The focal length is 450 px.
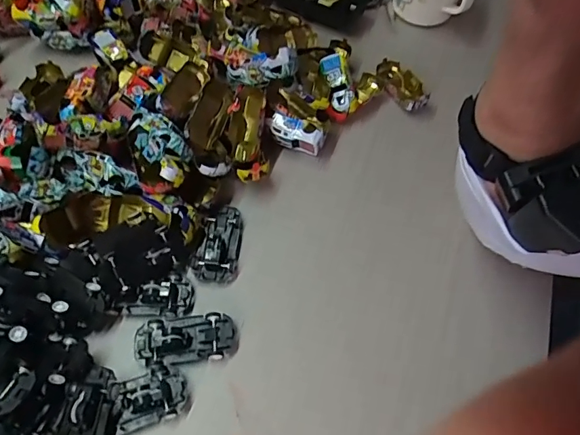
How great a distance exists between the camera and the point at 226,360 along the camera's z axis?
0.983ft

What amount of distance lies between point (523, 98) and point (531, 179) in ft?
0.159

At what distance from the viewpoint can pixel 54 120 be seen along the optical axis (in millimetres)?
327

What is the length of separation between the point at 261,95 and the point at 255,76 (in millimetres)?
25

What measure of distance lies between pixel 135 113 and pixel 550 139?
11.44 inches

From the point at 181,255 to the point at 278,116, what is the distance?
5.59 inches

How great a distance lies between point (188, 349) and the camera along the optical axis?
0.298 meters

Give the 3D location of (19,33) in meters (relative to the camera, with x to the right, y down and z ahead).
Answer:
(-0.272, -0.185, 0.457)

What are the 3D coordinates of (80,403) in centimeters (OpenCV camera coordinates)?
(-12.1, 10.7, 26.2)

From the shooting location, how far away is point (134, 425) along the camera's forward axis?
0.897ft

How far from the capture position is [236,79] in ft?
1.324

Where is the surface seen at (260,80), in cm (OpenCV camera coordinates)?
(-2.6, -11.9, 39.5)

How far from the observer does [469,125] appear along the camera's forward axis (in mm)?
238

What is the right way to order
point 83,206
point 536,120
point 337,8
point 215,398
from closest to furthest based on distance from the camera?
point 536,120
point 215,398
point 83,206
point 337,8

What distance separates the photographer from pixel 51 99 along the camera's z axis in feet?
1.116

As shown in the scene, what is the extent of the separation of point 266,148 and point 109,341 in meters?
0.198

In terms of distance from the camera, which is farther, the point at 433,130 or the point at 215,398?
the point at 433,130

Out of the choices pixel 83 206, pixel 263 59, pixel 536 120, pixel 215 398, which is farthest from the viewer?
pixel 263 59

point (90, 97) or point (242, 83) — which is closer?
point (90, 97)

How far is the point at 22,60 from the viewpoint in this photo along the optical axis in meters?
0.449

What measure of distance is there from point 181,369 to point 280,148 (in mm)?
199

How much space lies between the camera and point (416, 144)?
0.407 meters

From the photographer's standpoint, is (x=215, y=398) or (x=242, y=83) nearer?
(x=215, y=398)
